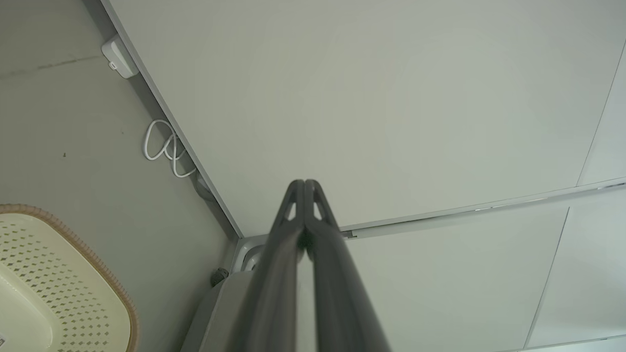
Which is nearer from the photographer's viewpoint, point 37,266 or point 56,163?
point 37,266

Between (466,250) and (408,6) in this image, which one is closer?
(408,6)

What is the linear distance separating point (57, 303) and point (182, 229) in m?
0.390

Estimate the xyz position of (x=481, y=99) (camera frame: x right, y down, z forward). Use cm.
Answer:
(44.7, -20.3, 65.0)

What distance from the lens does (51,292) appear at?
369 millimetres

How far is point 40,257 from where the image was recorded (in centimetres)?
33.7

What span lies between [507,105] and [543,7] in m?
0.233

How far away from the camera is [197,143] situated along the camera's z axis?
29.52 inches

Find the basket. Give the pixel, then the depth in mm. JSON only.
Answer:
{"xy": [60, 279], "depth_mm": 360}

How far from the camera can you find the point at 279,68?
0.622 meters

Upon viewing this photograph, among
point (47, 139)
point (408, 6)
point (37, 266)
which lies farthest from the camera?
point (408, 6)

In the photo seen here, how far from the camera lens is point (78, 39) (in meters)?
0.535

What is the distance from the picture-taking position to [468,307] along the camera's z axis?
3.813 feet

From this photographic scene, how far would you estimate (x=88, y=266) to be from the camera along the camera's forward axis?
0.354 metres

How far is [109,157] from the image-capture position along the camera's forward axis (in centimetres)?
57.0

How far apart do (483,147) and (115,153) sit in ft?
3.259

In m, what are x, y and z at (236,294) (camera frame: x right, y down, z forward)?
(-0.205, 0.319, 0.674)

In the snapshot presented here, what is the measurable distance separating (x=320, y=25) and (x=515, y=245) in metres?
1.031
